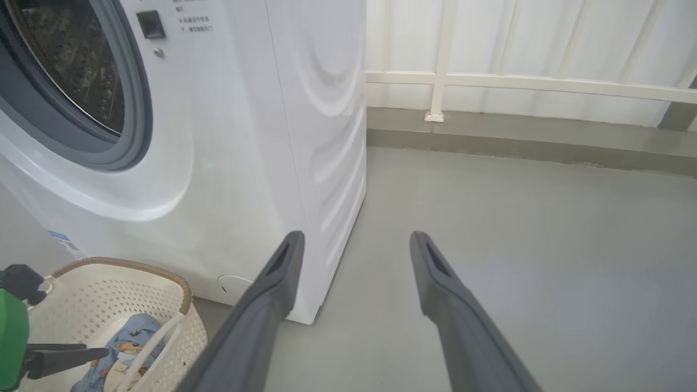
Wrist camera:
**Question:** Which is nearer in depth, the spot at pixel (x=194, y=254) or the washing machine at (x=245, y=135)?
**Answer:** the washing machine at (x=245, y=135)

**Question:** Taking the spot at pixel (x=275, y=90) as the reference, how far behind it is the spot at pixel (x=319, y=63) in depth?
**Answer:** 8.1cm

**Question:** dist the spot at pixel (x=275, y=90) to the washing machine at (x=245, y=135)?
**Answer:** 5.1cm

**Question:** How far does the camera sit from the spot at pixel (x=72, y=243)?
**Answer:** 52.5cm

